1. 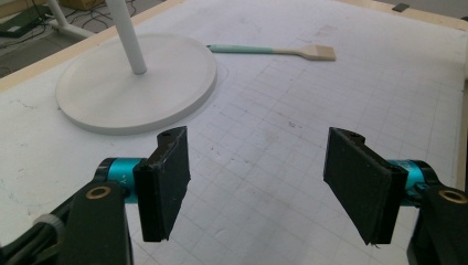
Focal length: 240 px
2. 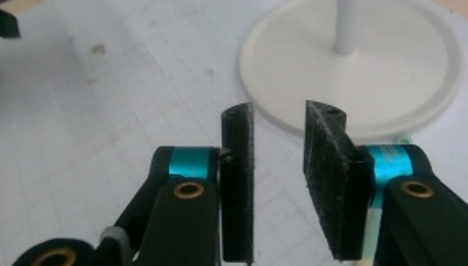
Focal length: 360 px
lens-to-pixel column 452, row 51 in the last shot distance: 0.313 meters
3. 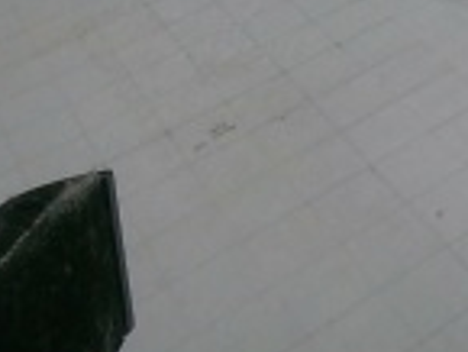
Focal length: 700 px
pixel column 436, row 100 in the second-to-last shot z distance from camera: 0.286 meters
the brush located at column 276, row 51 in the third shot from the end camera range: 0.368 meters
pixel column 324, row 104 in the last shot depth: 0.241 meters
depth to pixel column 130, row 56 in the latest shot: 0.287 meters
